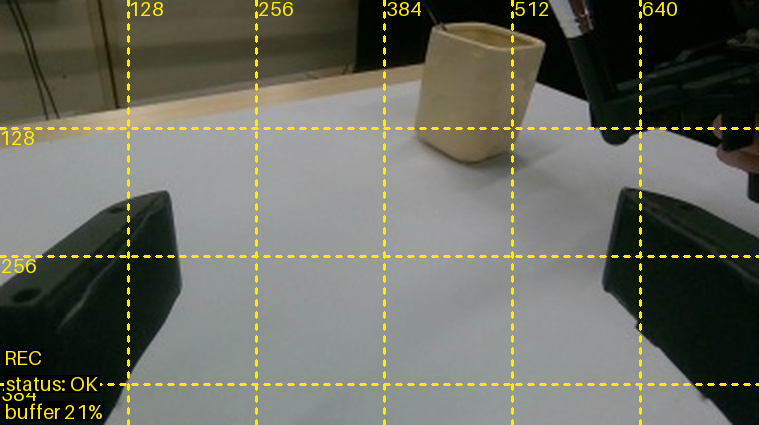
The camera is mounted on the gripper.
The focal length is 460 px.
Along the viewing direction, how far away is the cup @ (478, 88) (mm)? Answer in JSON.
{"answer_mm": 377}
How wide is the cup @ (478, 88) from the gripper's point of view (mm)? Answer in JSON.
{"answer_mm": 98}
